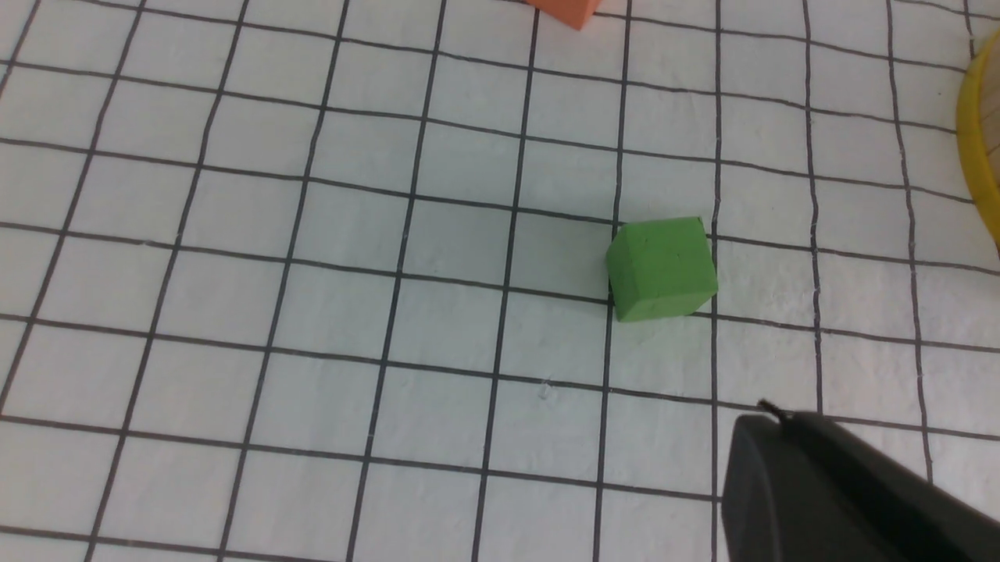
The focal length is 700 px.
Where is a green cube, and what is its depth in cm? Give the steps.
Position in the image: (661, 270)
Edge pixels: (608, 275), (712, 263)
Size in the image = sqrt((712 - 608)**2 + (275 - 263)**2) = 105 px
True size ~ 4.5 cm
Distance from the camera = focal length * true size / size in the image = 700 * 4.5 / 105 = 30.0 cm
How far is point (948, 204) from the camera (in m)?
0.36
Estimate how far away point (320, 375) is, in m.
0.29
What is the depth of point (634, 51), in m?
0.37
